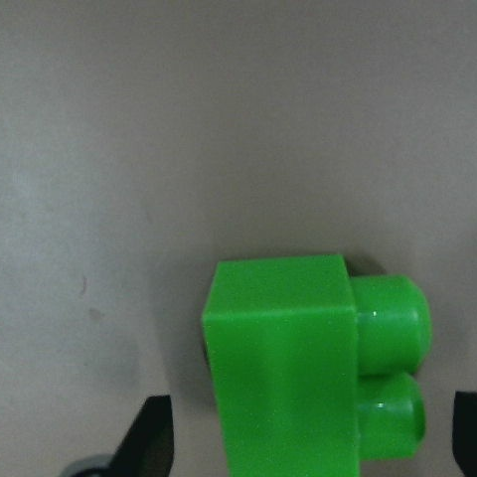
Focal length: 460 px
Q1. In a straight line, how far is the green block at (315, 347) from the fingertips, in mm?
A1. 55 millimeters away.

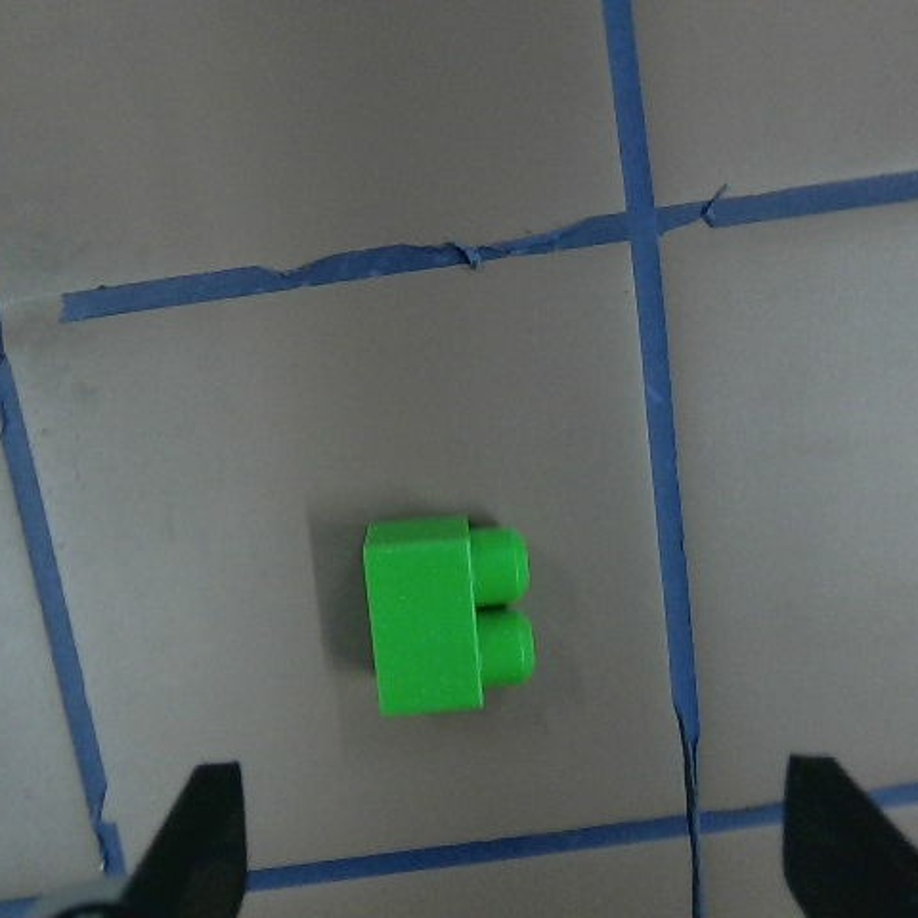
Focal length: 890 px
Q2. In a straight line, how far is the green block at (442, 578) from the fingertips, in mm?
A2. 150 millimeters away.

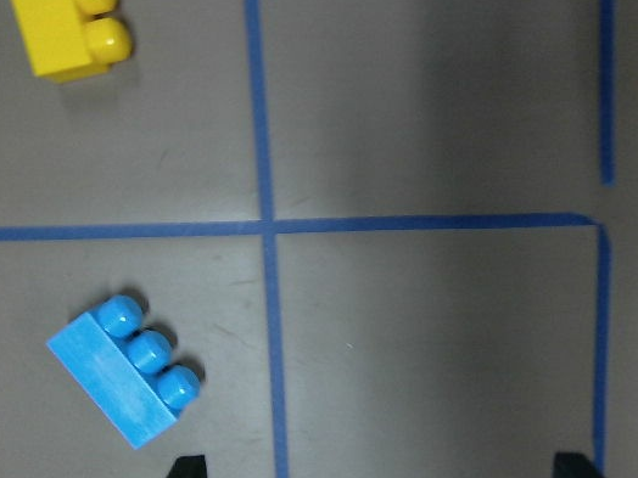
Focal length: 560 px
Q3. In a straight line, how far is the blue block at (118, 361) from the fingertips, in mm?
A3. 262 millimeters away.

